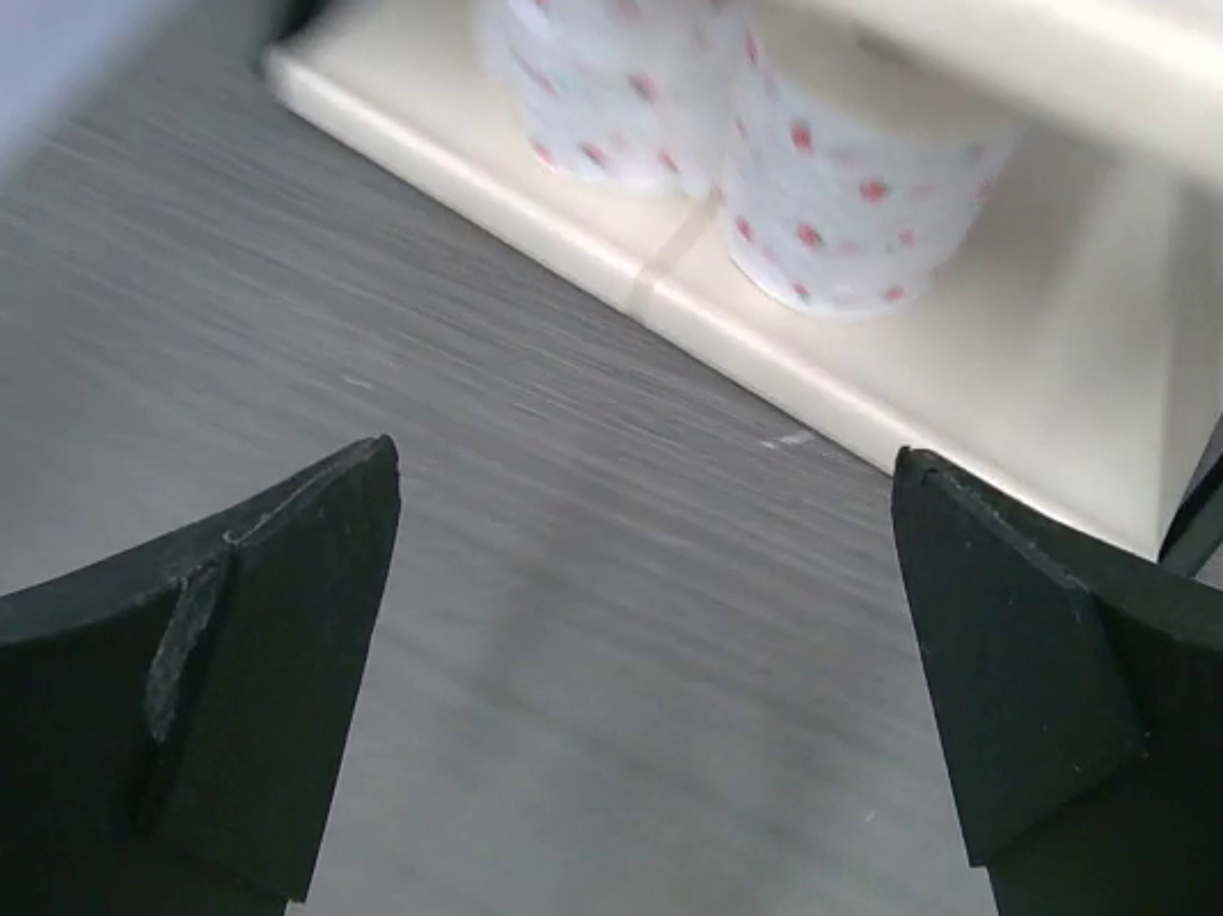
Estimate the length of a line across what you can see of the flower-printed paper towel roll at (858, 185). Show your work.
Real size: about 10.1 cm
Edge pixels: (733, 122), (963, 239)
Size in pixels = sqrt((963 - 733)^2 + (239 - 122)^2) = 258 px
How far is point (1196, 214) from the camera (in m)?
0.407
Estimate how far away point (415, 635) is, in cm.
34.7
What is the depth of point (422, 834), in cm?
31.4
